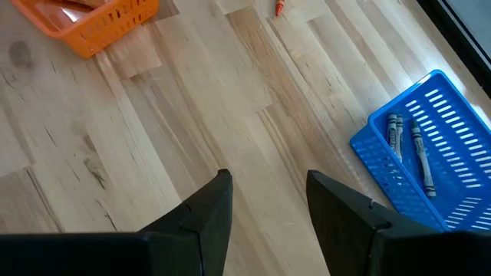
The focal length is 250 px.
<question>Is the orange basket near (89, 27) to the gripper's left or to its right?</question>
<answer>The answer is left.</answer>
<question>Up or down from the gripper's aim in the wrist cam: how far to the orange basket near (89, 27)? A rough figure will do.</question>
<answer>I'd say 0.07 meters up.</answer>
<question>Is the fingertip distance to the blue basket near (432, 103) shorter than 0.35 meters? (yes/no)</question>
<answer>Yes</answer>
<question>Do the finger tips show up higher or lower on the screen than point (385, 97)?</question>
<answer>The finger tips are lower in the 2D image.</answer>
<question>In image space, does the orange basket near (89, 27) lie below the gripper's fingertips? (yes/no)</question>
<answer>No.</answer>
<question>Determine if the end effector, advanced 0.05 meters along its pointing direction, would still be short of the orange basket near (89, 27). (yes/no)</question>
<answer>Yes</answer>
